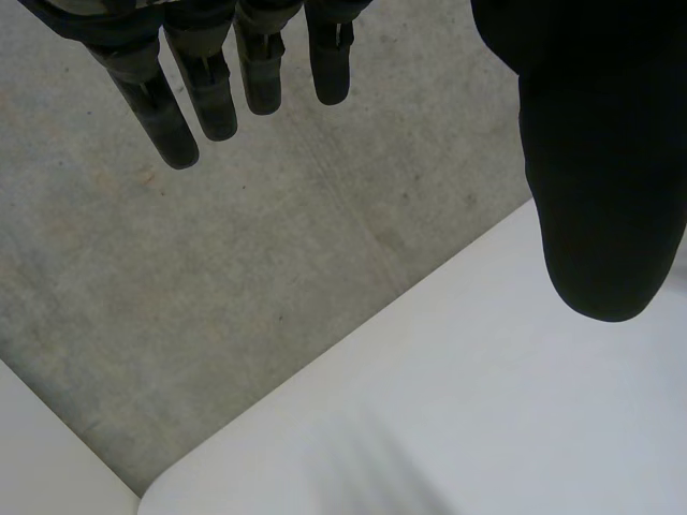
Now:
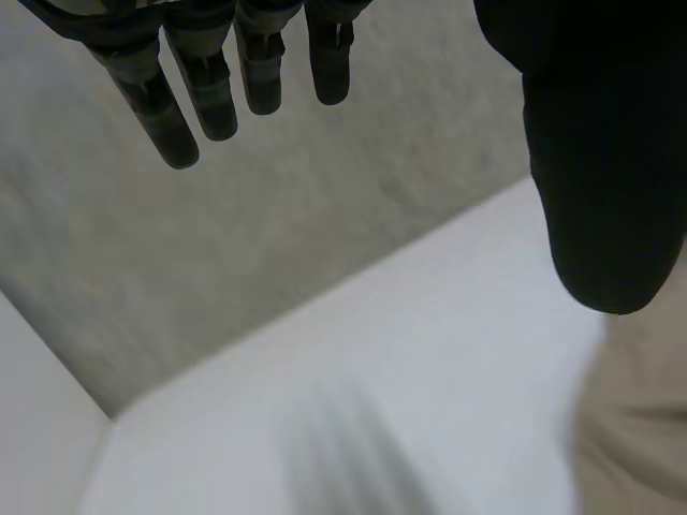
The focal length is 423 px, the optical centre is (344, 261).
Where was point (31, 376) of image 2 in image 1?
[60, 463]
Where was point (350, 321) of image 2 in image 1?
[363, 371]
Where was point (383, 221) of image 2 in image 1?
[382, 269]
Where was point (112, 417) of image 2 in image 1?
[140, 496]
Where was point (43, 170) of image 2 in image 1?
[57, 260]
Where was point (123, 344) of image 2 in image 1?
[145, 418]
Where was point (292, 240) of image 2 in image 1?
[298, 298]
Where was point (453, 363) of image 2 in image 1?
[468, 407]
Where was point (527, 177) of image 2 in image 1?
[515, 209]
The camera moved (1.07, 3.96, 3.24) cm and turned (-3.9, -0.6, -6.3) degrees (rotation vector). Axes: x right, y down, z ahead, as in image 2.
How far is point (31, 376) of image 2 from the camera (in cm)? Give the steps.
Match in image 1: (60, 463)
Lens distortion: small
Without the rotation = (60, 463) rotated by (3.9, 0.6, 6.3) degrees = (56, 397)
Disparity in x = 56 - 31 = 25 px
Pixels from centre = 56 - 344 = -288 px
Depth = (focal length * move right - pixels from centre * move ahead) / disparity = (423 * 1.07 - (-288) * 3.24) / 25 = (452.61 - (-933.12)) / 25 = 1385.73 / 25 = 55.4 cm
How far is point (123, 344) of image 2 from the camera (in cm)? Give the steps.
Match in image 1: (145, 418)
Lens distortion: small
Without the rotation = (145, 418) rotated by (3.9, 0.6, 6.3) degrees = (140, 364)
Disparity in y = 364 - 344 = 20 px
Pixels from centre = 364 - 261 = 103 px
Depth = (focal length * move down - pixels from centre * move ahead) / disparity = (423 * 3.96 - 103 * 3.24) / 20 = (1675.08 - 333.72) / 20 = 1341.36 / 20 = 67.1 cm
